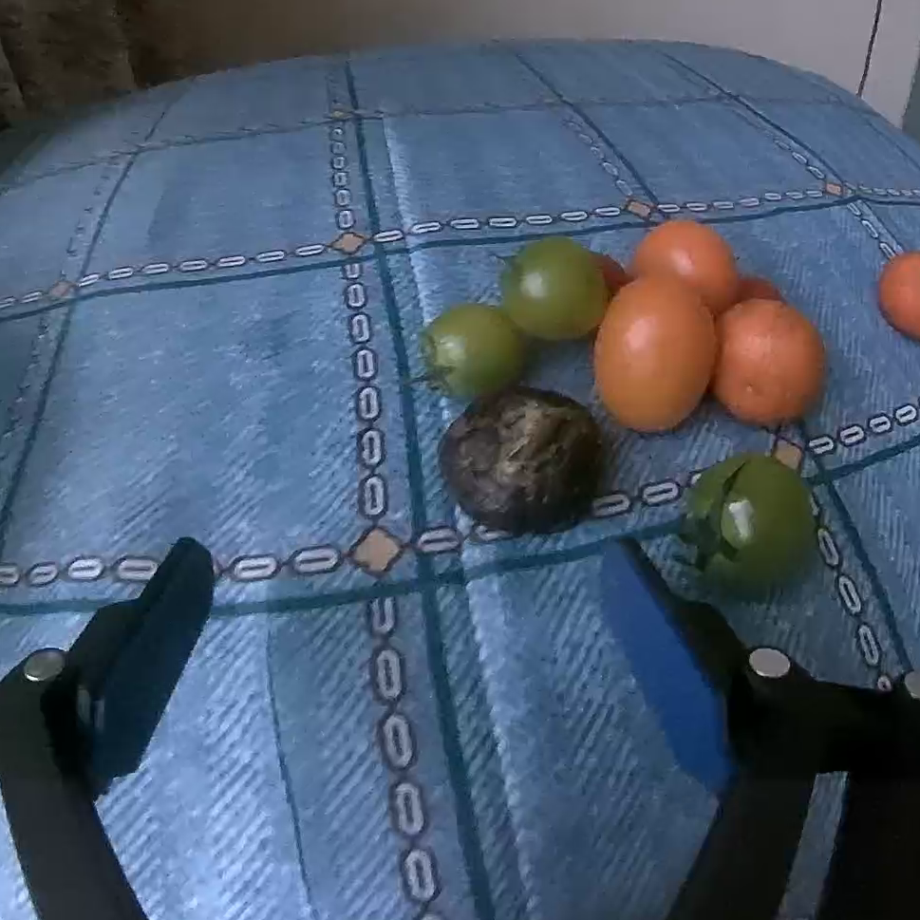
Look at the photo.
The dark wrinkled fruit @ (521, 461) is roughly 4.1 cm across.
